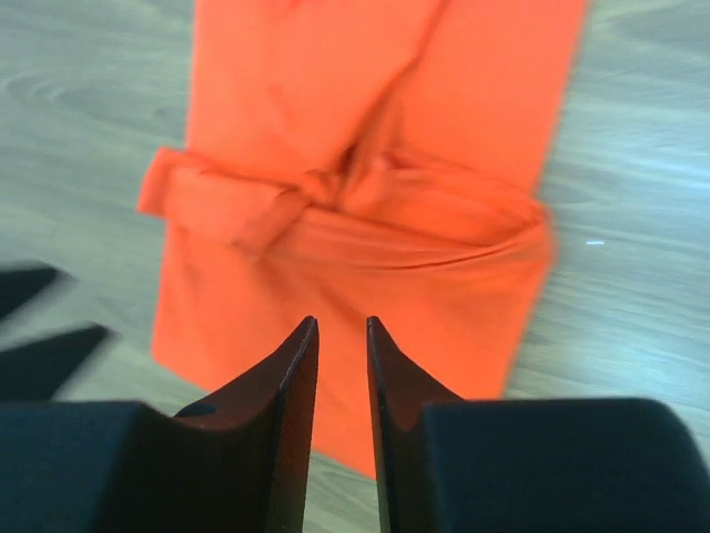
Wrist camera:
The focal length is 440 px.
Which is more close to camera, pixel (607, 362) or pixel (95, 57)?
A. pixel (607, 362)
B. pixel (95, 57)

A. pixel (607, 362)

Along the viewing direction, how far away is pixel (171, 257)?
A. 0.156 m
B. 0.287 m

B. 0.287 m

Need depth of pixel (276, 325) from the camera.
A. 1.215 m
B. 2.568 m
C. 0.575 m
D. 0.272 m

D. 0.272 m

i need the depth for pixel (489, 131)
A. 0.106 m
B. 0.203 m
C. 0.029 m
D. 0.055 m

B. 0.203 m

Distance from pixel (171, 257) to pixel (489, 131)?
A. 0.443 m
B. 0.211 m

B. 0.211 m

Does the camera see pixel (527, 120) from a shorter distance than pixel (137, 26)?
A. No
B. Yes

B. Yes

